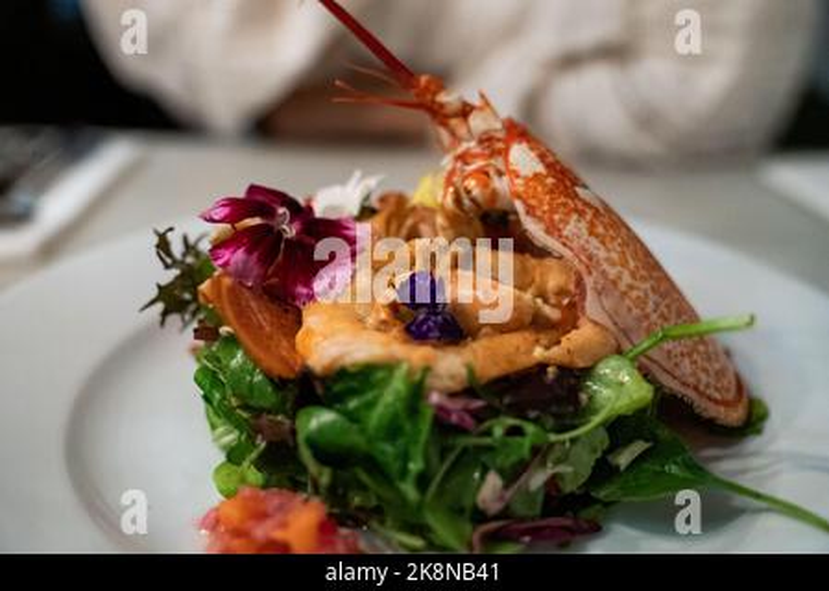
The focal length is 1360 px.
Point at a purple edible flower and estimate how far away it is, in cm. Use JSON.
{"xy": [279, 244], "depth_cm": 34.8}
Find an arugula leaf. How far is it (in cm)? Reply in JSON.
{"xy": [650, 464], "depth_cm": 32.6}
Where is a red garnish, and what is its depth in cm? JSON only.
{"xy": [274, 525], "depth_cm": 30.7}
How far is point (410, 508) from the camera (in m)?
0.312
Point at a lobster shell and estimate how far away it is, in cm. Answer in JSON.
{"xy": [619, 276], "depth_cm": 33.8}
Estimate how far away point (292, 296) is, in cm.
34.4
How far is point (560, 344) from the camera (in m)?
0.326
